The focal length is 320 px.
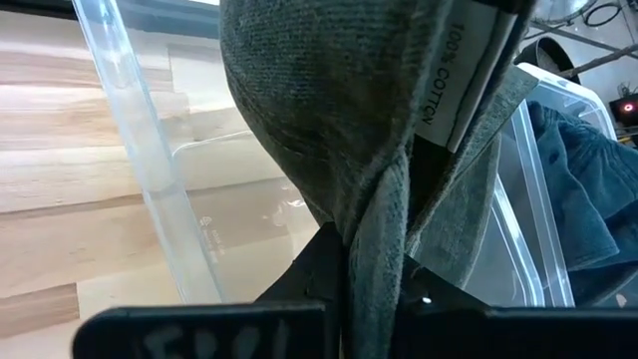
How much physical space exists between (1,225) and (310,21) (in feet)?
0.736

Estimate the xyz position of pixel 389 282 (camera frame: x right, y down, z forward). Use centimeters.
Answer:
(1.4, 2.1, 6.7)

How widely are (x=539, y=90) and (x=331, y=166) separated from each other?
0.281m

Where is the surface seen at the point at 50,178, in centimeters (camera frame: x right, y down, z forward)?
(-17.3, -0.3, 20.3)

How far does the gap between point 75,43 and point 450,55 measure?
0.265 meters

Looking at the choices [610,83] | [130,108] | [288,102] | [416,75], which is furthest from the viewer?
[610,83]

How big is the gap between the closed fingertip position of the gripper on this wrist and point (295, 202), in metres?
0.182

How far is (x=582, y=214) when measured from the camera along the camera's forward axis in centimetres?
21.3

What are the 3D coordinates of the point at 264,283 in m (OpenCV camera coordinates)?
(-0.046, 0.081, 0.257)

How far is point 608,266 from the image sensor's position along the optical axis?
289mm

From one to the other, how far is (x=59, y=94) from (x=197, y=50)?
0.106 m

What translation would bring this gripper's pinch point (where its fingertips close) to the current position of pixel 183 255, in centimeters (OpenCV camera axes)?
(-11.0, 3.4, 12.3)

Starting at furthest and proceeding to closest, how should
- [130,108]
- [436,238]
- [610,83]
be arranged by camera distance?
[610,83] > [130,108] > [436,238]

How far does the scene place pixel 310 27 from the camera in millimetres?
78

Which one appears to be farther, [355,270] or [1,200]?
[1,200]

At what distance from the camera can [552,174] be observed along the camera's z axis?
231 mm

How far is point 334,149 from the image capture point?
8.9 centimetres

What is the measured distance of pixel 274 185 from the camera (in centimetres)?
28.2

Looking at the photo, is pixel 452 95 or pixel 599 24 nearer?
pixel 452 95

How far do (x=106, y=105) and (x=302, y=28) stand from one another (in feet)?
0.694

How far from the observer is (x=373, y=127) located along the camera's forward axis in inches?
3.06

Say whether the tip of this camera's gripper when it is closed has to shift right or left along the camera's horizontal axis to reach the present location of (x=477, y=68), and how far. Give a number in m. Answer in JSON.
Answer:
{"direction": "right", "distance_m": 0.025}

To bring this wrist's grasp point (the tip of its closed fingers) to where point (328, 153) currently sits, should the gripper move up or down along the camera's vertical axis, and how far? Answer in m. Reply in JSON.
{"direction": "up", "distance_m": 0.027}

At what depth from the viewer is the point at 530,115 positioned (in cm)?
27.9

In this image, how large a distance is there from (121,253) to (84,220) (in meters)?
0.031

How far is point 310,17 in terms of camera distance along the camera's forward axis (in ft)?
0.253

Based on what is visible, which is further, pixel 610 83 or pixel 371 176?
pixel 610 83
